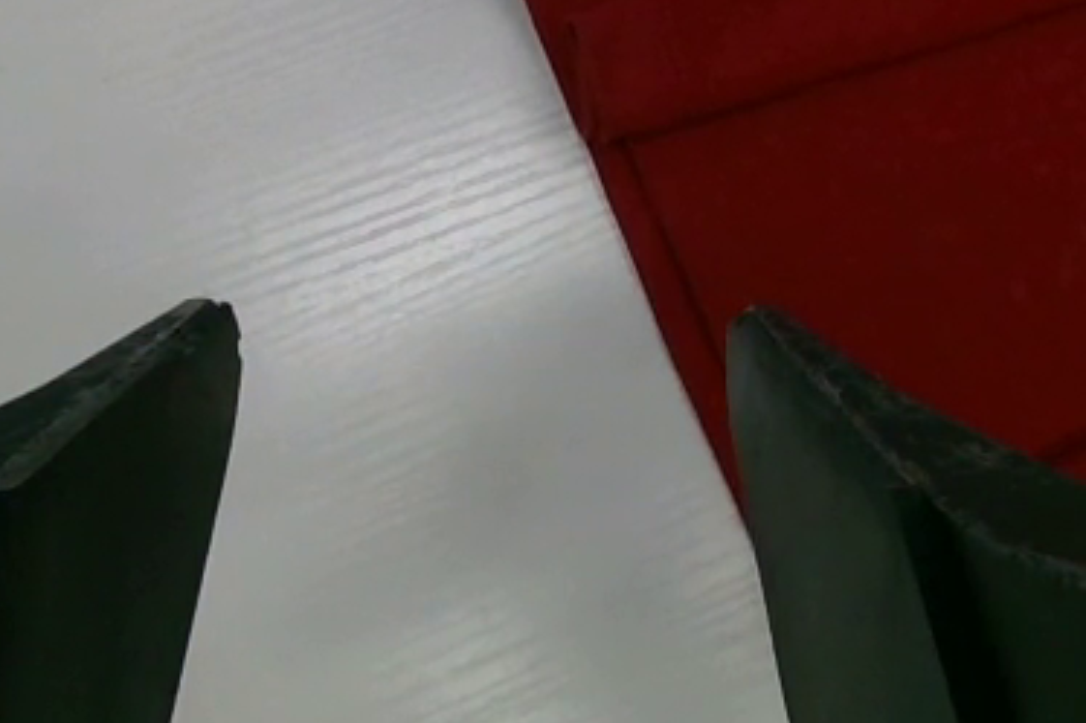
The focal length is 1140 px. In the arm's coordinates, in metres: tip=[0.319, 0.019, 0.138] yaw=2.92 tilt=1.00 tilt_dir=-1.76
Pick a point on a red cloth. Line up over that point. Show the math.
Red cloth: at (991, 10)
Where the gripper would land: (533, 323)
Error right in the image ≈ 0.110 m
Error up in the image ≈ 0.073 m
Image right, in the arm's axes = (cos(yaw), sin(yaw)) = (cos(2.92), sin(2.92)) = (-0.976, 0.220)
Image up, in the arm's axes = (-sin(yaw), cos(yaw)) = (-0.220, -0.976)
Move = error right × image right + error up × image up = 0.110 × (-0.976, 0.220) + 0.073 × (-0.220, -0.976) = (-0.123, -0.047) m
Target = tip + move = (0.319, 0.019) + (-0.123, -0.047) = (0.196, -0.028) m
Length of the move = √((-0.123)² + (-0.047)²) = 0.132 m
Lined up already (within 0.02 m)? 0.132 ≥ 0.02, so no
